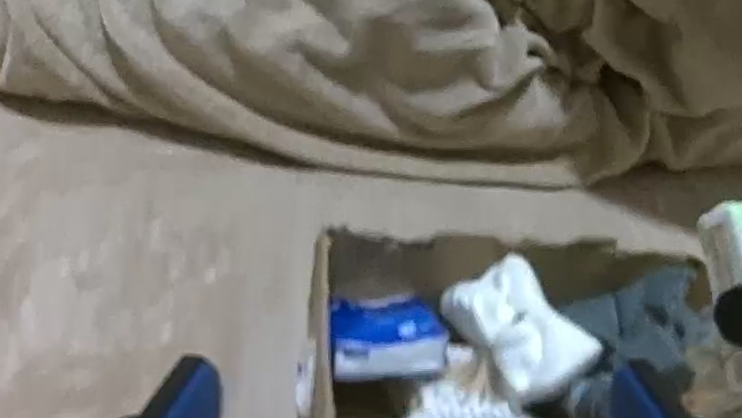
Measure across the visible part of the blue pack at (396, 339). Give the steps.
Real size ≈ 5.5 cm
Endpoints: (331, 339), (449, 339)
Size in pixels = 449 - 331 = 118 px
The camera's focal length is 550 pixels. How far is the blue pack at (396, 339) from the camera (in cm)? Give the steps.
Depth = focal length * real size / size in pixels = 550 * 5.5 / 118 = 25.6 cm
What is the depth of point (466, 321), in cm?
29.0
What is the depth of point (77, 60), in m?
0.390
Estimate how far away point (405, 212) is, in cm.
41.5
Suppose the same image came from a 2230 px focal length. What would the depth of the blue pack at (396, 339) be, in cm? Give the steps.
Depth = focal length * real size / size in pixels = 2230 * 5.5 / 118 = 103.9 cm
